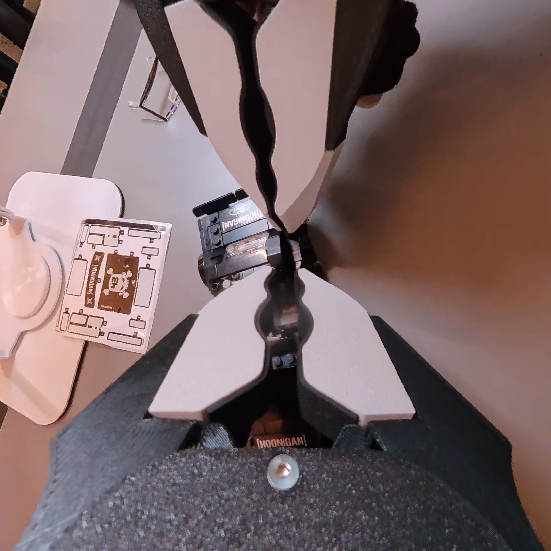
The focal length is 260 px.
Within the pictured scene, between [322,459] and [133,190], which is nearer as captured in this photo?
[322,459]

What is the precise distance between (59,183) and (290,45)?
11.75 inches

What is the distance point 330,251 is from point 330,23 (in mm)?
113

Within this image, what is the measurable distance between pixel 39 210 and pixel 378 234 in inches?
13.02

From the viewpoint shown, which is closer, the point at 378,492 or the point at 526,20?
the point at 378,492

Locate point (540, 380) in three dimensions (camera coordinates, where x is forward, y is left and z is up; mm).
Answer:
(122, -133, -53)

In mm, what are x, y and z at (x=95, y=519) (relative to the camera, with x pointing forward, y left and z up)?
(42, 29, -40)

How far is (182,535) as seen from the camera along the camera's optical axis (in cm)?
4.0

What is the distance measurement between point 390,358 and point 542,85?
18.7cm

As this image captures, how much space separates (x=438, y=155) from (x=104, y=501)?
8.07 inches

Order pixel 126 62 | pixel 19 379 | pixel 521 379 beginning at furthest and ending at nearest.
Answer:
pixel 126 62, pixel 19 379, pixel 521 379

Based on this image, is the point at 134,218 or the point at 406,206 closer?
the point at 406,206

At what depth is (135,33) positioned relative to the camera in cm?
28.3

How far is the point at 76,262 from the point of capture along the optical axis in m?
0.243

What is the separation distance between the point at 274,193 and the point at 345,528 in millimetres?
124

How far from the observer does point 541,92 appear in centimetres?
14.4

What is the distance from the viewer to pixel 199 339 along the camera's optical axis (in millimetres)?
83

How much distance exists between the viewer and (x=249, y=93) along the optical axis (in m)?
0.105

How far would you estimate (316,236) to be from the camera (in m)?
0.179

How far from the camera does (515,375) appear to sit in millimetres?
126

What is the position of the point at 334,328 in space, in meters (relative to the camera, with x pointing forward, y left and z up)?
(0.087, -0.021, -0.018)

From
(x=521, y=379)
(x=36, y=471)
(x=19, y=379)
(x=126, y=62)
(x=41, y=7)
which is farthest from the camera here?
(x=41, y=7)

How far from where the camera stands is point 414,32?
0.331ft
